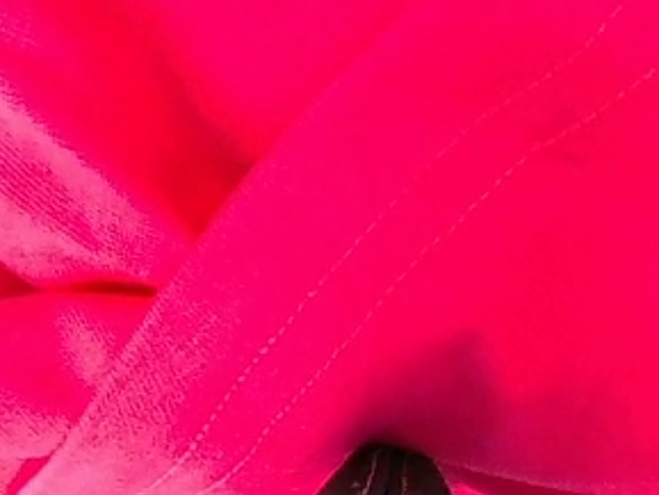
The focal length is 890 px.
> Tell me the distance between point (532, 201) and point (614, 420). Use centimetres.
3.3cm
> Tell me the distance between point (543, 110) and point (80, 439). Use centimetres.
8.8cm
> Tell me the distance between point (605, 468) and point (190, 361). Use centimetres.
6.2cm
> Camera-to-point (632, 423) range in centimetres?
11.7cm
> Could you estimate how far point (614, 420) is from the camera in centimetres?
11.7cm
